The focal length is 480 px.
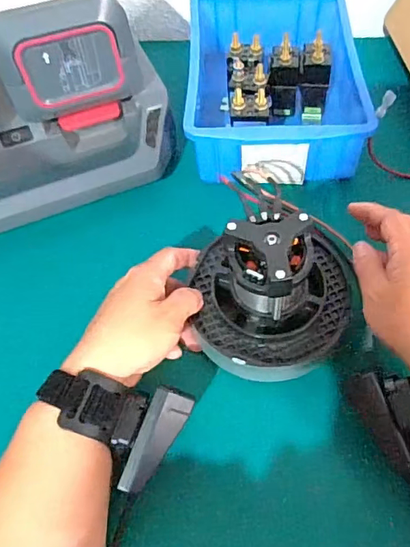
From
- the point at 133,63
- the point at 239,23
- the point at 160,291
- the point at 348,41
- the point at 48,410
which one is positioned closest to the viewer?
the point at 48,410

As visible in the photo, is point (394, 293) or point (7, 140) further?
point (7, 140)

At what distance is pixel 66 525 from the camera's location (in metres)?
0.283

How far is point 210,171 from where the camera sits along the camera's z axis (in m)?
0.471

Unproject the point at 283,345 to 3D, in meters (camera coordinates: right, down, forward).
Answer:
(0.060, 0.054, 0.354)

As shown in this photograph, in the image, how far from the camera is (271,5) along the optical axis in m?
0.554

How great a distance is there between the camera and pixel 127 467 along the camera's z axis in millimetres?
312

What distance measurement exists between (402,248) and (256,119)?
19.9 centimetres

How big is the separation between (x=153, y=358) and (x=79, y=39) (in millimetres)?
264

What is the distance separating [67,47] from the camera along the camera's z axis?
15.66 inches

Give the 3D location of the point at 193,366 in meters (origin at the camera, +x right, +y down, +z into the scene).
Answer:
(-0.008, 0.074, 0.380)

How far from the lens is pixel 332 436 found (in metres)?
0.342

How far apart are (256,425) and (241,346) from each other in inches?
2.49

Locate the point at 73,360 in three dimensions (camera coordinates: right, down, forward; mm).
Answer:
(-81, 54, 310)

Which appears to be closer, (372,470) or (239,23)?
(372,470)

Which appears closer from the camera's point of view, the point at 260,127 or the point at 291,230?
the point at 291,230

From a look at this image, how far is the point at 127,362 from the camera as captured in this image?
1.022 ft

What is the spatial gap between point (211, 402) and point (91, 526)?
0.383ft

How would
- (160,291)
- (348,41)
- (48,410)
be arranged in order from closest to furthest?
(48,410) < (160,291) < (348,41)

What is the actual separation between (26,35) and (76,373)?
0.880ft

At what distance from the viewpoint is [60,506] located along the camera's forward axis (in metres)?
0.284

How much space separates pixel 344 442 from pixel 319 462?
23mm

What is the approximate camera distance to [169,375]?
37.5cm
